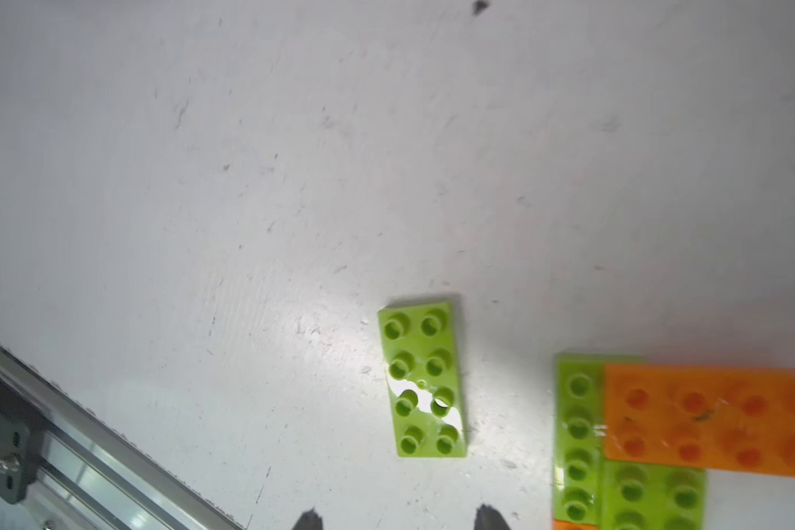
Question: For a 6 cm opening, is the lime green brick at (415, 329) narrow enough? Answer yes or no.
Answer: yes

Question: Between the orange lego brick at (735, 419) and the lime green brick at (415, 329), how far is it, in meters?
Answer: My estimate is 0.107 m.

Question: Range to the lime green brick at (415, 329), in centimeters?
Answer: The lime green brick at (415, 329) sits about 16.2 cm away.

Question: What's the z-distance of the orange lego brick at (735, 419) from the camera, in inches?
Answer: The camera is 4.9 in from the orange lego brick at (735, 419).

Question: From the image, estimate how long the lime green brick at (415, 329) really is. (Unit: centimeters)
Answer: Probably 6.2 cm.

